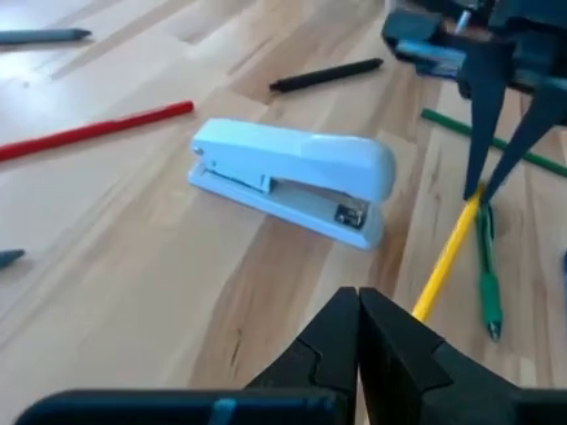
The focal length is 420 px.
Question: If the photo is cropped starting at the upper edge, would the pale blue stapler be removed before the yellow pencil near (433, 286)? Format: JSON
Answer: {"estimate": "yes"}

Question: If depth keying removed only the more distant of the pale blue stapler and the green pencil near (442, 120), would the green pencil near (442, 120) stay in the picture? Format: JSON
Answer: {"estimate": "no"}

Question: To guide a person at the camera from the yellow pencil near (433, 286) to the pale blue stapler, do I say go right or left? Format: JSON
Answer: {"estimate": "left"}

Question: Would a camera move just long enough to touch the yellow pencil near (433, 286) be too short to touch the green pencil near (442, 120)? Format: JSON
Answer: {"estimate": "yes"}

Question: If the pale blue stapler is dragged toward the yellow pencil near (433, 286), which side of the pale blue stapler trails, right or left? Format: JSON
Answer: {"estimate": "left"}

